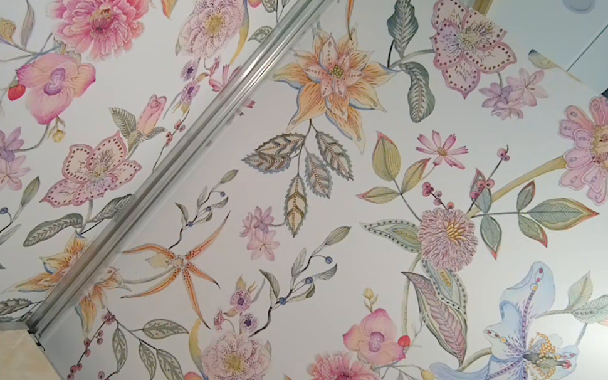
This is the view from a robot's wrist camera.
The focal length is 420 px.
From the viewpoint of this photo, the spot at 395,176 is 75.9 cm away.
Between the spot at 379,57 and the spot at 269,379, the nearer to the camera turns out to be the spot at 269,379.
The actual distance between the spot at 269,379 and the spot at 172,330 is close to 19.8 cm.
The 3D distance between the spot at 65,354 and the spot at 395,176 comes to 69.3 cm.
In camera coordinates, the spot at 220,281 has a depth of 74.7 cm.
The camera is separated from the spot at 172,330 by 73.3 cm.
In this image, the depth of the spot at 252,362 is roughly 70.5 cm.
